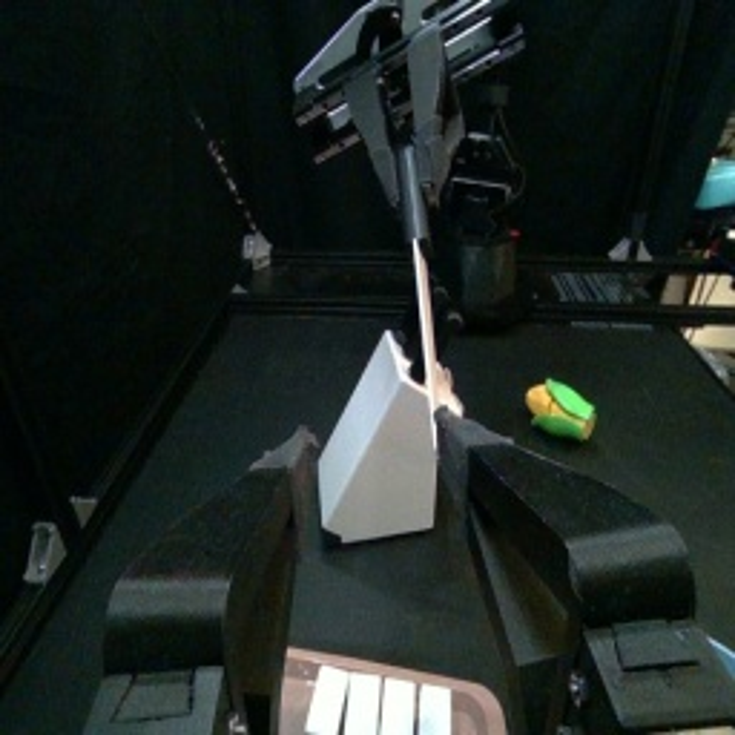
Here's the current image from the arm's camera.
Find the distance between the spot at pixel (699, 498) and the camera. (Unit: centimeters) 44.0 centimeters
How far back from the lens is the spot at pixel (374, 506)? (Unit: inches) 15.6 inches
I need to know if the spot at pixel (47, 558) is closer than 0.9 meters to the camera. yes
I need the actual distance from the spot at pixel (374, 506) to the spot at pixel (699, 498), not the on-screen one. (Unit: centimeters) 32.4 centimeters
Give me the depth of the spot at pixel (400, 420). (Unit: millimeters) 370 millimeters
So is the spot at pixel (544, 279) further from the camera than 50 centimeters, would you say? yes
